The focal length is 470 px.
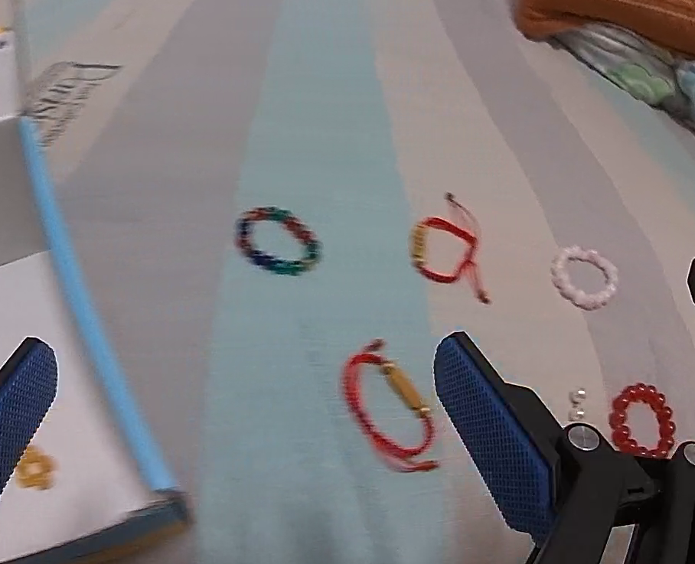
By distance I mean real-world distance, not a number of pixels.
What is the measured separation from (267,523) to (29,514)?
0.132 metres

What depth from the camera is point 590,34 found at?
29.36 inches

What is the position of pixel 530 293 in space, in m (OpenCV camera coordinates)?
(0.151, 0.013, 0.369)

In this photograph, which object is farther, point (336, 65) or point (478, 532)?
point (336, 65)

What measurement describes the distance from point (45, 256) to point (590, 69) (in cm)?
96.2

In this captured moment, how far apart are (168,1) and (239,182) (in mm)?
491

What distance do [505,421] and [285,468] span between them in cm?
19.5

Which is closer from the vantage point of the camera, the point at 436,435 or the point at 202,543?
the point at 202,543

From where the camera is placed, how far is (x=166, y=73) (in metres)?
0.490

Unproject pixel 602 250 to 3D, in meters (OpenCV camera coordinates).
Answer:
(0.261, -0.022, 0.426)

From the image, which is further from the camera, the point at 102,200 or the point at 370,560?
the point at 102,200

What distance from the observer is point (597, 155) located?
0.555 m

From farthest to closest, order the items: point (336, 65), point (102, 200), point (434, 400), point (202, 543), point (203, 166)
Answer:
point (336, 65), point (203, 166), point (102, 200), point (434, 400), point (202, 543)

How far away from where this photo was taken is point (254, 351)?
0.293 metres

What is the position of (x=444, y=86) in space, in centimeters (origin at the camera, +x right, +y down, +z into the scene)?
(13.9, -25.4, 58.5)

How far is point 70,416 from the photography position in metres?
0.235

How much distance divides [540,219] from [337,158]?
20.9 centimetres

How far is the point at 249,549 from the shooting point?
0.729ft

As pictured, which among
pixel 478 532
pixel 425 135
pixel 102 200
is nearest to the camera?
pixel 478 532

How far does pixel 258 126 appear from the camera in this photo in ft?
1.466

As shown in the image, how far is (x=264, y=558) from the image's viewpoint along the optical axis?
0.726 ft

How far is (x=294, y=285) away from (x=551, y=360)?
20.4cm

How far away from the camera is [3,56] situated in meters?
0.345
